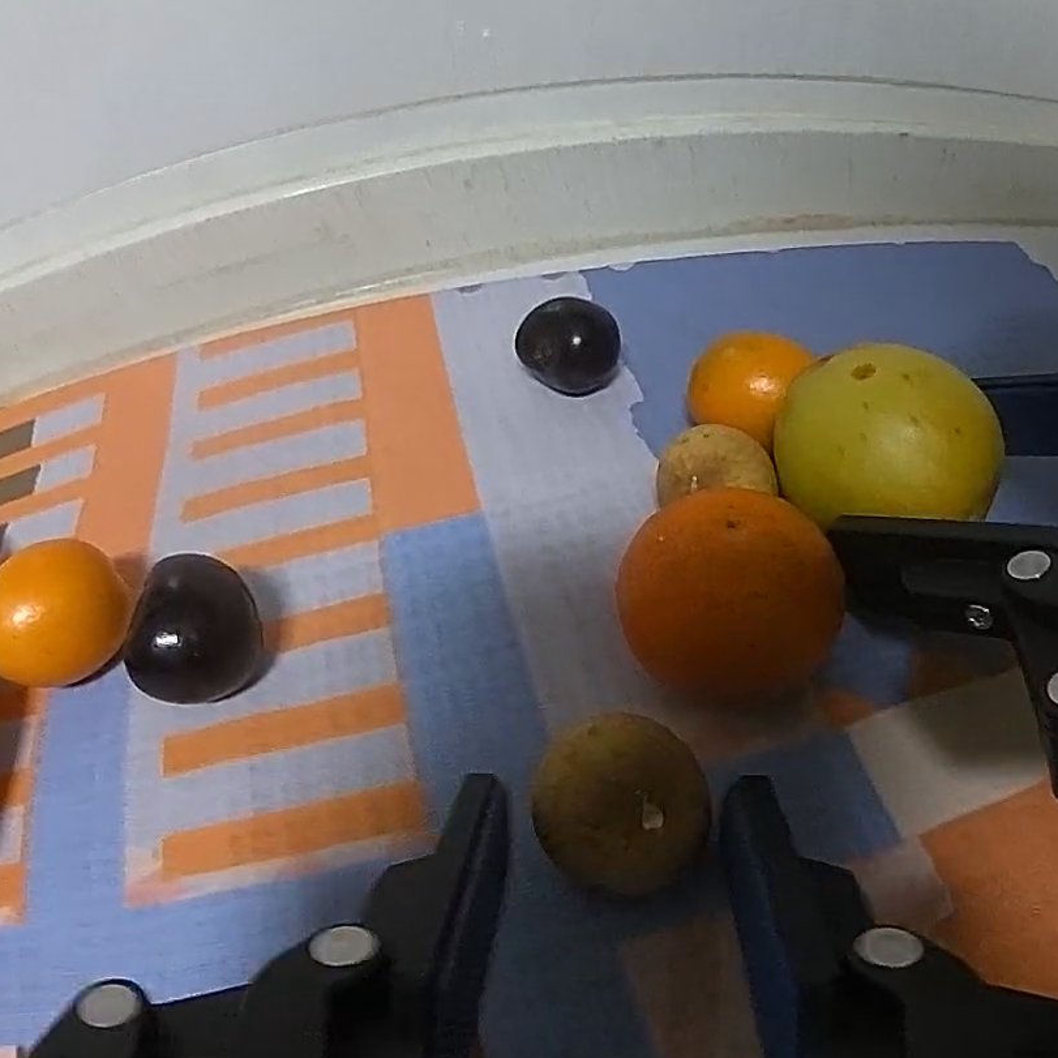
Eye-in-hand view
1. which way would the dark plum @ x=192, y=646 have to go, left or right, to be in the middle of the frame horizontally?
right
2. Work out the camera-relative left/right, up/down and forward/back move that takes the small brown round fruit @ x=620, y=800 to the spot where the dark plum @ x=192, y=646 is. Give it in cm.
8 to the left, 2 up, 2 forward
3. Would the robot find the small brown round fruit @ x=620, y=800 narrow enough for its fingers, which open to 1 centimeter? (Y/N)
N
